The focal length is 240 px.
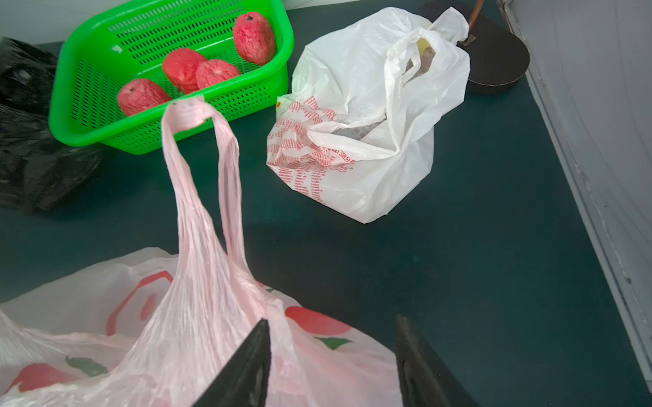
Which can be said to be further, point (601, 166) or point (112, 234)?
point (112, 234)

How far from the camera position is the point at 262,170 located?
0.388 m

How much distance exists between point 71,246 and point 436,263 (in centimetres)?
56.5

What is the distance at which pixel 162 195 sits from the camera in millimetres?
392

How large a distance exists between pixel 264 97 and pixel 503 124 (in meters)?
0.387

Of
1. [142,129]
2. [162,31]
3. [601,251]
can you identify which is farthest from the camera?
[162,31]

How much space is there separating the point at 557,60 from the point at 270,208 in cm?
49.8

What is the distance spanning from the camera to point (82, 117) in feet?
1.191

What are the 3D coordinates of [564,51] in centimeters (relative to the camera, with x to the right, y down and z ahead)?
(36.1, -21.5, 36.4)

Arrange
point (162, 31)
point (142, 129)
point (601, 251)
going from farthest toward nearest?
point (162, 31), point (142, 129), point (601, 251)

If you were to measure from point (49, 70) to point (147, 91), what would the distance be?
0.186 meters

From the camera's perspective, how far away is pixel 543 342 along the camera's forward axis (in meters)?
0.274

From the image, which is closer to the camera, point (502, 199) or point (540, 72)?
point (502, 199)

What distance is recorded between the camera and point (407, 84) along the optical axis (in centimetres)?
30.9

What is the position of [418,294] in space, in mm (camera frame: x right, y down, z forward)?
(116, 108, 303)

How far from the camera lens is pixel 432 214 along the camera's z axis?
33.6cm

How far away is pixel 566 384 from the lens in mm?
260

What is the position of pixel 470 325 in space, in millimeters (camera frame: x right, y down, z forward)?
(172, 135, 286)

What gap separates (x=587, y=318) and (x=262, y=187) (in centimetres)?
43.9

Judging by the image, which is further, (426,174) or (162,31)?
(162,31)

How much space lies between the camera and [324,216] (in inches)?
13.81

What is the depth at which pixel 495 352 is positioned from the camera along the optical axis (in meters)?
0.275

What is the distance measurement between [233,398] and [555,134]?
497 mm
